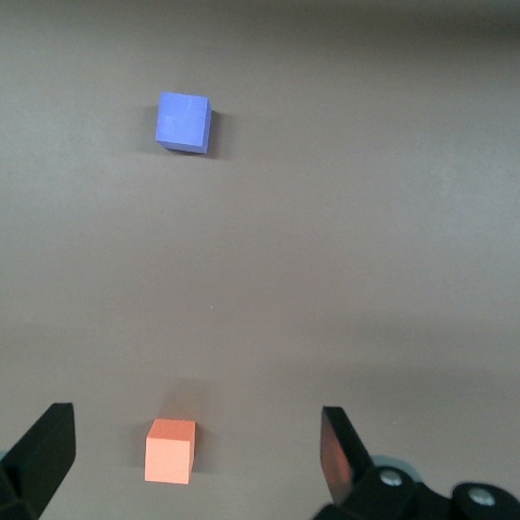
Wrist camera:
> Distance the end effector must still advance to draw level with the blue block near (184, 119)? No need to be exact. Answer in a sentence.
The approach-axis offset between the TCP and the blue block near (184, 119) is 0.37m.
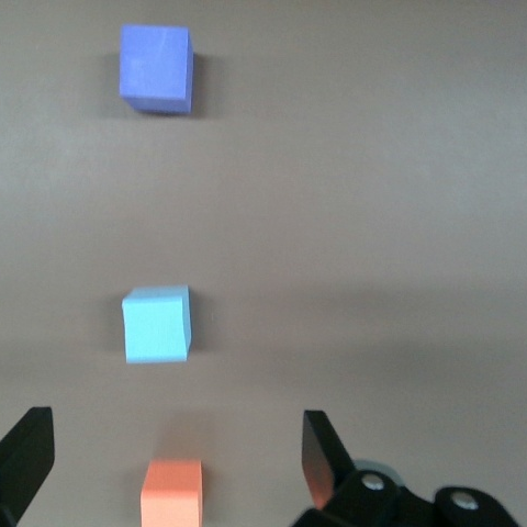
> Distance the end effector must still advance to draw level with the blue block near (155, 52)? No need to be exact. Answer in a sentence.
The approach-axis offset between the TCP and the blue block near (155, 52) is 0.23m.
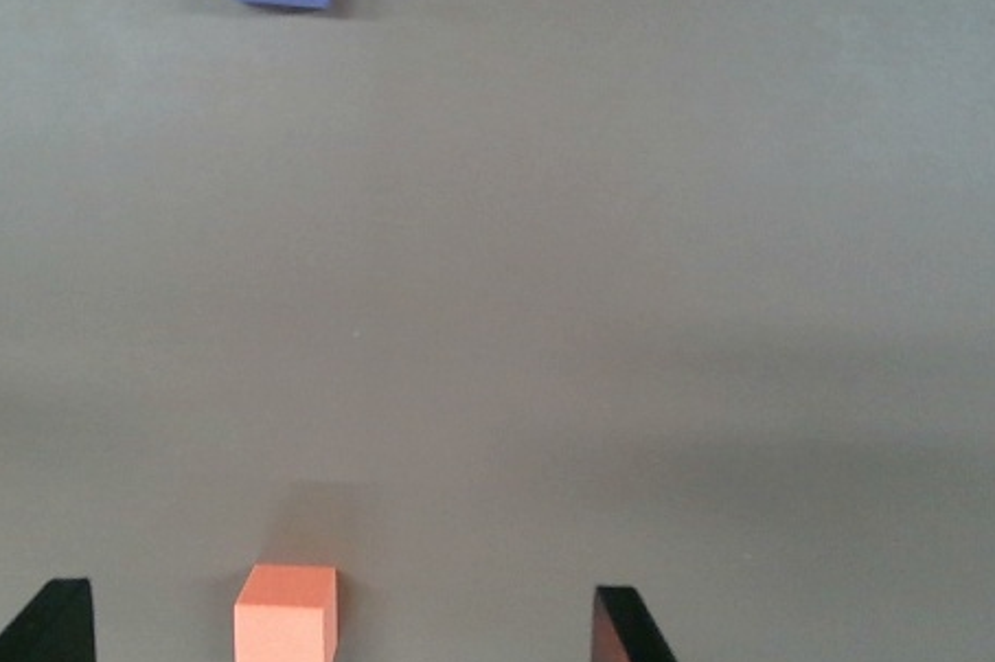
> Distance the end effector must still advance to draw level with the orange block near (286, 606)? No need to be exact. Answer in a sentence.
The approach-axis offset between the TCP and the orange block near (286, 606) is 0.38m.
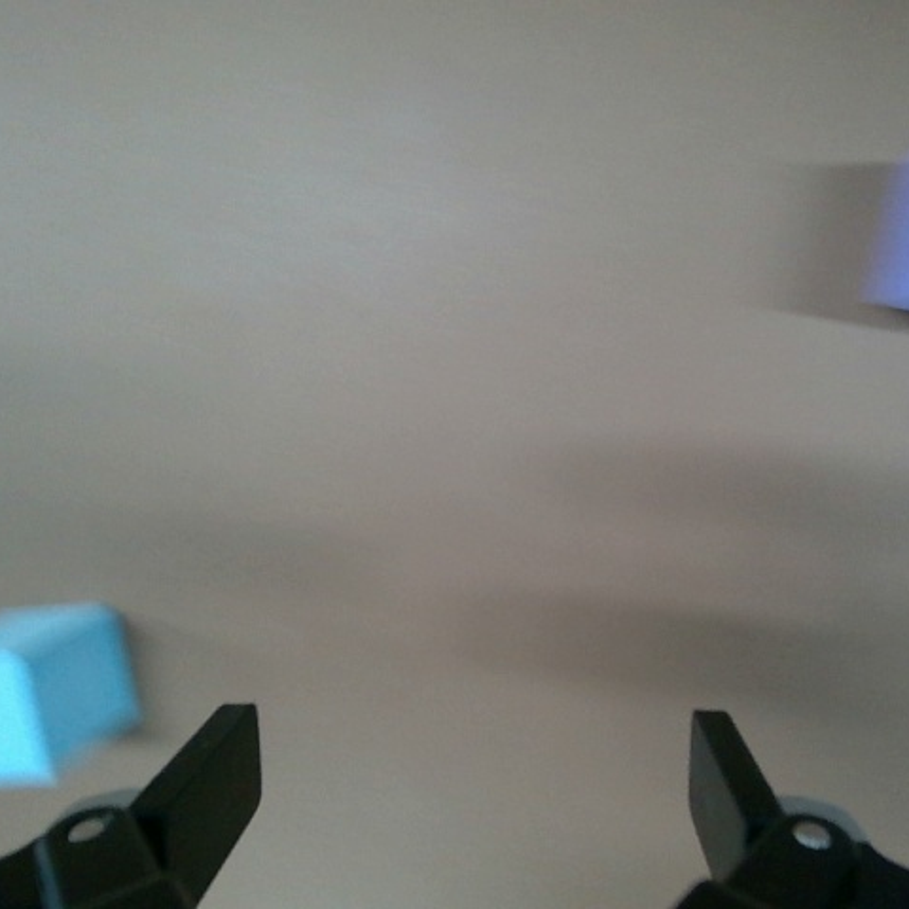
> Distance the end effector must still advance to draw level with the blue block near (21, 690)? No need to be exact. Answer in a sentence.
The approach-axis offset between the TCP and the blue block near (21, 690) is 0.16m.
